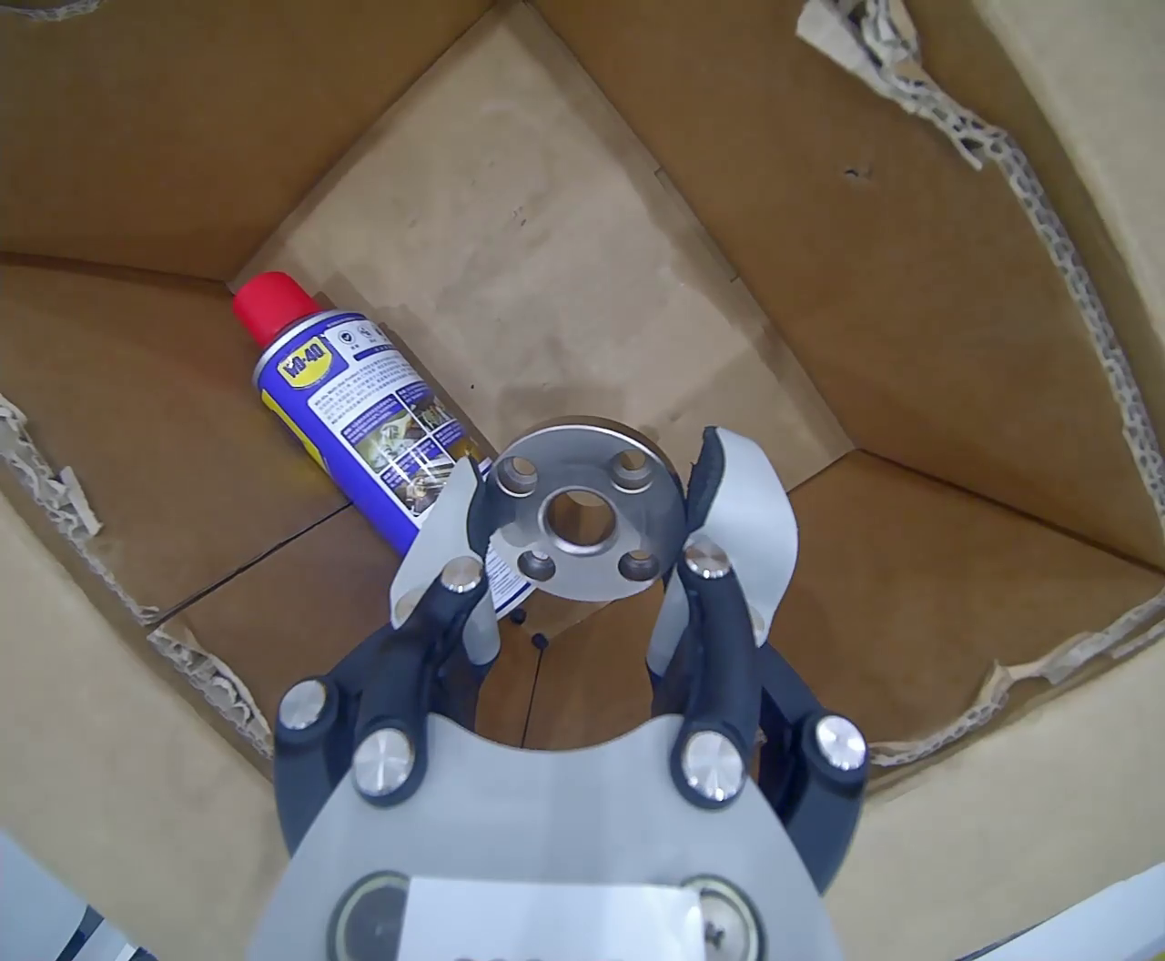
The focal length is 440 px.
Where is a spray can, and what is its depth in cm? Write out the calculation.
Location: (329, 371)
Opposite edges: (299, 440), (399, 352)
Apparent span = √((399 − 299)² + (440 − 352)²) = 133 px
Real span ≈ 5.9 cm
Depth = focal length × real span / apparent span = 440 × 5.9 / 133 = 19.5 cm
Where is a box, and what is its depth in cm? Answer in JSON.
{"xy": [653, 215], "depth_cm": 21.0}
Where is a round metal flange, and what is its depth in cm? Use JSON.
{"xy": [601, 465], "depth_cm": 10.5}
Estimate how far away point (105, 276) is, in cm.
17.1
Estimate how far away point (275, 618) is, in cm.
14.9
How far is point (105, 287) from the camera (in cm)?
16.8
